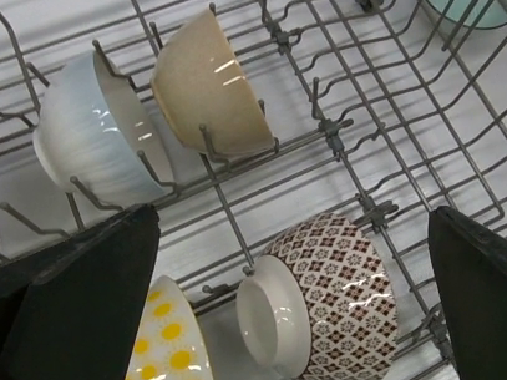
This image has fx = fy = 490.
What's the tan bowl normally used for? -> Holding food such as rice or soup.
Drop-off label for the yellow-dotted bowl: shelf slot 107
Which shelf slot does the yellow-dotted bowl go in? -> It goes in shelf slot 107.
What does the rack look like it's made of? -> It looks like coated metal wire.
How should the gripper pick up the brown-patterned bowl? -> Grip it gently by the rim or foot and lift it clear of the tines, since it could chip.
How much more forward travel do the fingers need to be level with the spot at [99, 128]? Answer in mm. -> About 125 mm
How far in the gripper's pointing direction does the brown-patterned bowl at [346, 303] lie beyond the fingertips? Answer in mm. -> About 27 mm
